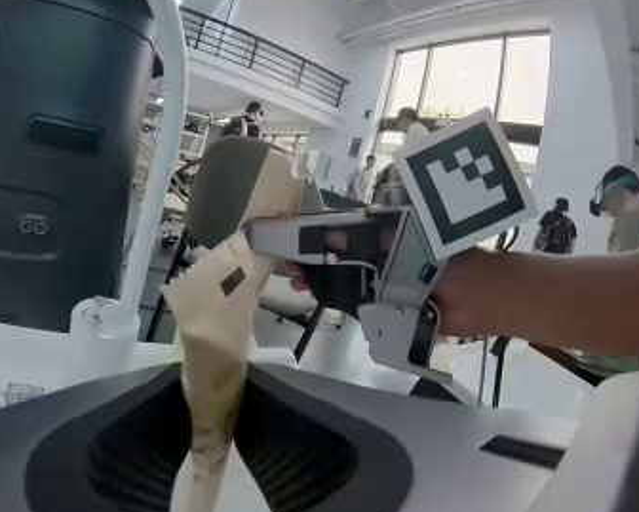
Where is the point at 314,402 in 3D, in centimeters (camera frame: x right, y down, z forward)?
(0.1, 4.0, 7.8)

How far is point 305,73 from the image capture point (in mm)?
5668

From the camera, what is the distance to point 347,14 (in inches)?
216.54

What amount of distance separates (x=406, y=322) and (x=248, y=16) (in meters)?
6.458

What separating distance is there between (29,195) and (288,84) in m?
6.339

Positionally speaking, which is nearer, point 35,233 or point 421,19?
point 35,233

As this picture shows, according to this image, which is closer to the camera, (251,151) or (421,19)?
(251,151)

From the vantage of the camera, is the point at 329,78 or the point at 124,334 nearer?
the point at 124,334

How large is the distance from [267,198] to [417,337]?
15.0 centimetres

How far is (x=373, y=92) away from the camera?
231.98 inches

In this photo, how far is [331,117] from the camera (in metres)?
6.447

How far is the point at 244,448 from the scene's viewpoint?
98mm

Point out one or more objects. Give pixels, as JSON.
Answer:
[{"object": "tan toothbrush packet", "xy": [219, 301]}]

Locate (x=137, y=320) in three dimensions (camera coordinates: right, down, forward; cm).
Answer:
(-13.9, 5.6, 19.6)

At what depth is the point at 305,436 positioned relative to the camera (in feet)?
0.245

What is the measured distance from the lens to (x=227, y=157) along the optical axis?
0.563 metres

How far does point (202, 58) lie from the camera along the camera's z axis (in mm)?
4403

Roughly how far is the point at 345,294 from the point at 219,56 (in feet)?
20.025
